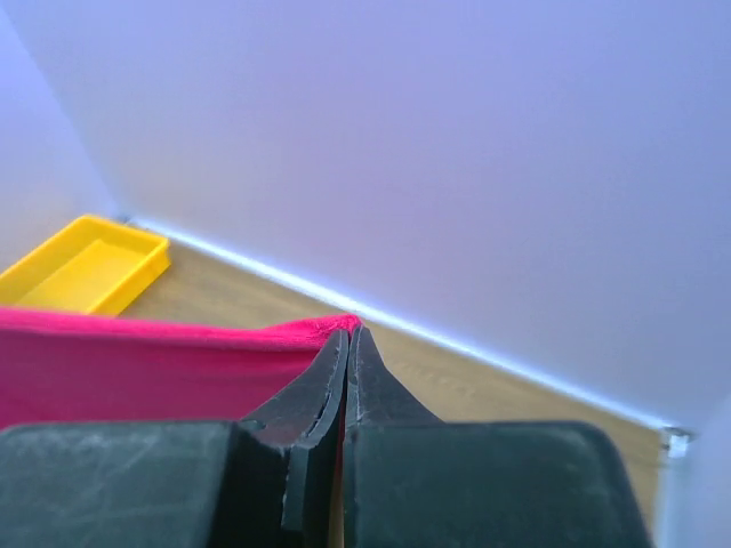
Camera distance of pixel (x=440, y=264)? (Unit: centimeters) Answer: 65.9
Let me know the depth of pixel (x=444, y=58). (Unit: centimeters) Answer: 46.4
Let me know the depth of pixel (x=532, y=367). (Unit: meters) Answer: 0.703
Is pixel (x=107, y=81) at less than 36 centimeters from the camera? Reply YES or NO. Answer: NO
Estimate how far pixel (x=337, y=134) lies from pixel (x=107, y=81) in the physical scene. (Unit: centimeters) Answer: 45.9
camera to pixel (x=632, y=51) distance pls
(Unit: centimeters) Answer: 38.1
